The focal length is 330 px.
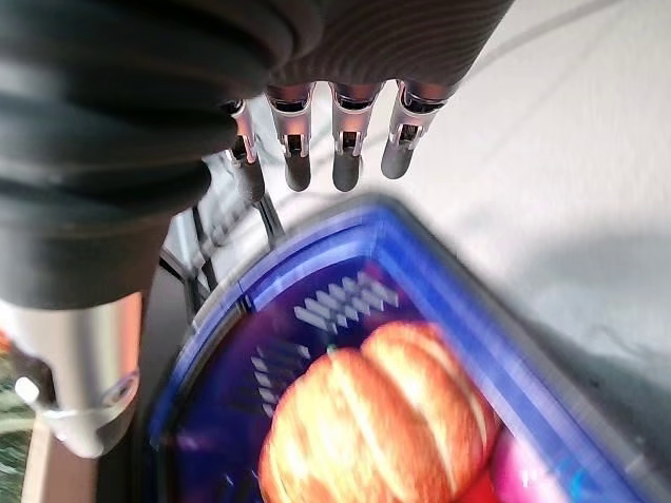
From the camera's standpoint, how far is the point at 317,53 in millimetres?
73

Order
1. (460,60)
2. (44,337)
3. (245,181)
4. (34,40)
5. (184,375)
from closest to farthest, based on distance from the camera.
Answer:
(34,40)
(44,337)
(460,60)
(245,181)
(184,375)

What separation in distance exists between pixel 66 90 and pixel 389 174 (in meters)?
0.158

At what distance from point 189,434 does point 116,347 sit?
0.311m

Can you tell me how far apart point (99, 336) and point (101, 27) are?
0.057 m

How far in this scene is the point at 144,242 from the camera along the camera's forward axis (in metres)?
0.060

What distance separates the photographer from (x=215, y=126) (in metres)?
0.060

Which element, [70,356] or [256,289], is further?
[256,289]

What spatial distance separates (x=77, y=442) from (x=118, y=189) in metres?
0.071

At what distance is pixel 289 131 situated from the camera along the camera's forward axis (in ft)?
0.483

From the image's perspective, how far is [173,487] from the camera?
28.8cm

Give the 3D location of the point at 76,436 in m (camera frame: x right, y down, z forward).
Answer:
(-0.063, 0.045, 0.077)

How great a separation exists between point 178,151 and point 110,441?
0.084m

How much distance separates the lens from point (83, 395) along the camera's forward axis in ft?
0.233

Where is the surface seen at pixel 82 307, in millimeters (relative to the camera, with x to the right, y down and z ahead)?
(-48, 11, 61)

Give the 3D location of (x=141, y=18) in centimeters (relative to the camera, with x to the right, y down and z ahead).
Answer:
(-2.4, -2.9, 4.1)

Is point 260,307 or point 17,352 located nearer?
point 17,352

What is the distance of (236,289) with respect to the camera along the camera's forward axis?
31.5 cm

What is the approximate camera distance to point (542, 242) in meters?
0.466

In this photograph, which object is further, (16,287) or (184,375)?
(184,375)

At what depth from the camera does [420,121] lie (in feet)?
0.449

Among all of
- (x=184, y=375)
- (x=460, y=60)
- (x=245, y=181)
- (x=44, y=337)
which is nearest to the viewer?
(x=44, y=337)

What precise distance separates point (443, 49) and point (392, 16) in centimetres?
1.6
